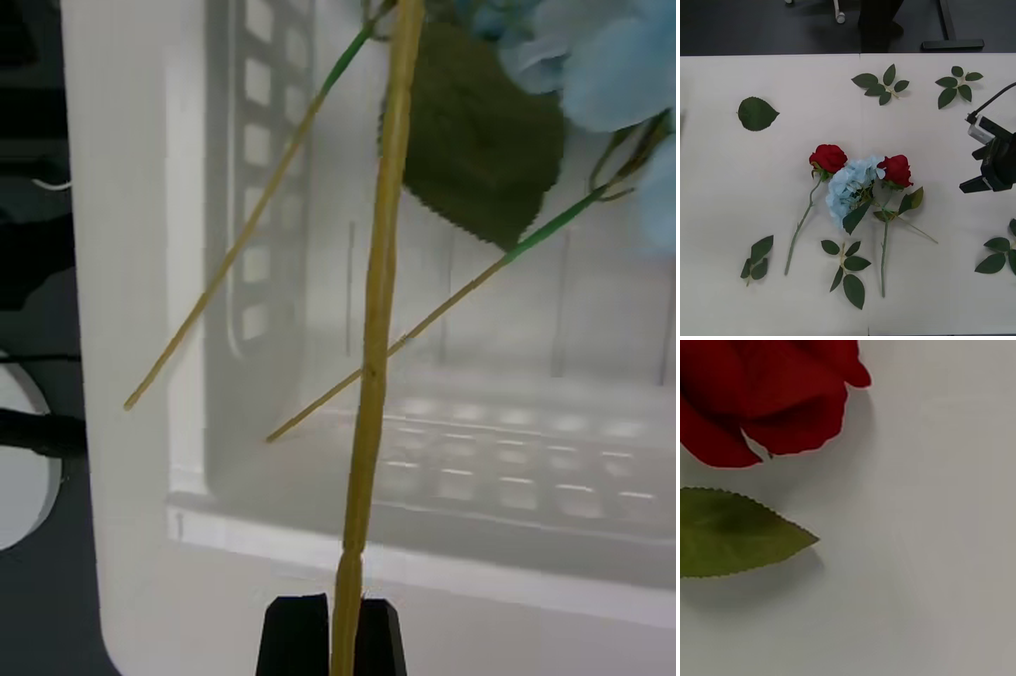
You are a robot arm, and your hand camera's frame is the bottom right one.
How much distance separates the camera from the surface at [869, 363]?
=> 22.2 cm
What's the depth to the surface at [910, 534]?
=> 20.7 cm
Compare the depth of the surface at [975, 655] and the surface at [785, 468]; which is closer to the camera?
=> the surface at [975, 655]
